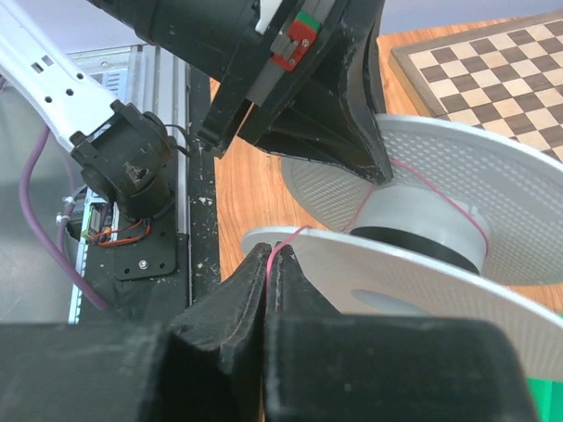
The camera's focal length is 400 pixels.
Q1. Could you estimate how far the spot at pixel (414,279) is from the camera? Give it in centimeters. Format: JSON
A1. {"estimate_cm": 16.2}

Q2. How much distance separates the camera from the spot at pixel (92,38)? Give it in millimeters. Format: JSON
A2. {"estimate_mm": 638}

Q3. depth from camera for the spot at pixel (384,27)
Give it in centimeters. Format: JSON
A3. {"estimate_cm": 64.7}

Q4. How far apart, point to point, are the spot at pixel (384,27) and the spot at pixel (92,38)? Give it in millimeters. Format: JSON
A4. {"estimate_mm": 476}

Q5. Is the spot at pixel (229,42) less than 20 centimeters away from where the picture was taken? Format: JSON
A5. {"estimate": true}

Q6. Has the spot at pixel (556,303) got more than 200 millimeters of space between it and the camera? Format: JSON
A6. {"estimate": true}

